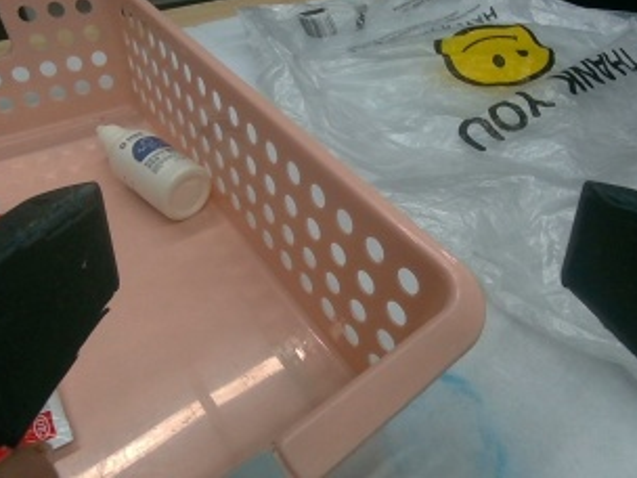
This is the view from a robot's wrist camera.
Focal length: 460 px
In the real scene, the small white bottle at [154, 170] and the pink perforated basket at [365, 279] are separated by 12.8cm, point to point.
The small white bottle has a width of 2.9cm.
Looking at the pink perforated basket and the small white bottle, what sits nearer the lens is the pink perforated basket.
